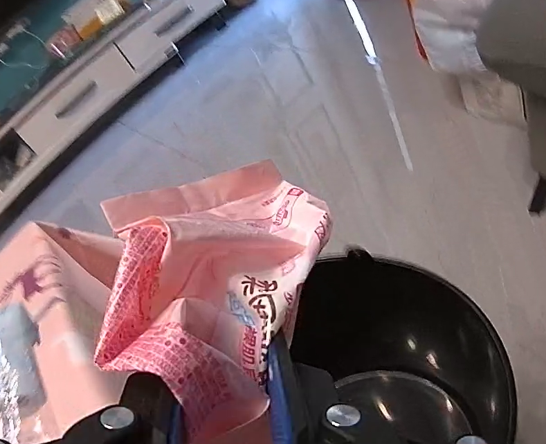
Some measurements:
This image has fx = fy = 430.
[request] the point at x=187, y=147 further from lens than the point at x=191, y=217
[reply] Yes.
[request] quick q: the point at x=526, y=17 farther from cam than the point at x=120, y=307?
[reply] Yes.
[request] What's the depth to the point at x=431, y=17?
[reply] Seen from the camera, the point at x=431, y=17 lies at a depth of 741 mm.
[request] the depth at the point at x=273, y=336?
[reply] The point at x=273, y=336 has a depth from the camera of 100 mm.
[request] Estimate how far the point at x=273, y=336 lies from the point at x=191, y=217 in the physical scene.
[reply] The real-world distance between the point at x=191, y=217 and the point at x=273, y=336 is approximately 39 mm.
